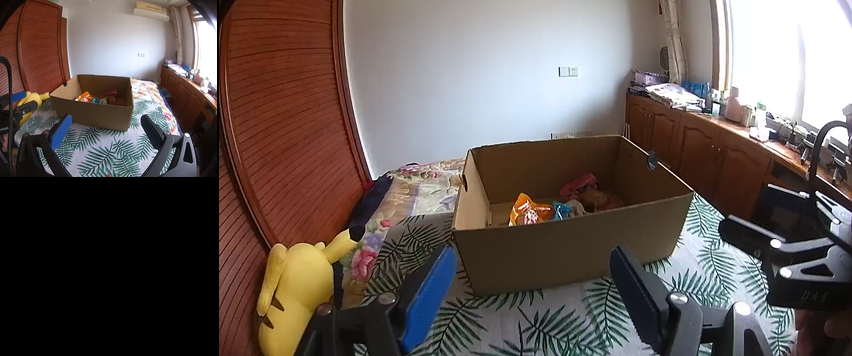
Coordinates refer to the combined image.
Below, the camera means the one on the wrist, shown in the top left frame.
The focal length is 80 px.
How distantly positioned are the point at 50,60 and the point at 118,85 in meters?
1.011

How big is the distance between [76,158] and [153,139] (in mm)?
232

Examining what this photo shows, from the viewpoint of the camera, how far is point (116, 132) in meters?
0.271

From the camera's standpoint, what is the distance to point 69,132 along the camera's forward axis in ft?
0.855

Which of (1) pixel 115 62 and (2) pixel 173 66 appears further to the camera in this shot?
(1) pixel 115 62

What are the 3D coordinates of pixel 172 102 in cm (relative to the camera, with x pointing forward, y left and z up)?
(126.7, -131.4, -23.6)

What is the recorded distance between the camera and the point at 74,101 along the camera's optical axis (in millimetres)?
240

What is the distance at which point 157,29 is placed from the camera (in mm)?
1328

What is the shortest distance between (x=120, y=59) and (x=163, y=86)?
1258 mm

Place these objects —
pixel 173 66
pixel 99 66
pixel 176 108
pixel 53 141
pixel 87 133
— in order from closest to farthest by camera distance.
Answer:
1. pixel 53 141
2. pixel 87 133
3. pixel 176 108
4. pixel 173 66
5. pixel 99 66

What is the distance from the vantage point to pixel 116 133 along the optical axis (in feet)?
0.878

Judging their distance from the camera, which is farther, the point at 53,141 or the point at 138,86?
the point at 138,86

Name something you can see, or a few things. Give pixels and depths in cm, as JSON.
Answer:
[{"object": "yellow plush toy", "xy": [36, 96], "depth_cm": 56.3}, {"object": "floral quilt", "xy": [146, 91], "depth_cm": 103.9}]

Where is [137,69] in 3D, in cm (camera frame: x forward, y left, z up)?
(193.0, -77.6, 52.2)

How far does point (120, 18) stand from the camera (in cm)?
140.6

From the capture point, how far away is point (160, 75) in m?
1.820

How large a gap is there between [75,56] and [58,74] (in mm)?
1138

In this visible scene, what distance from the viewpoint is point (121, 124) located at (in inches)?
10.05
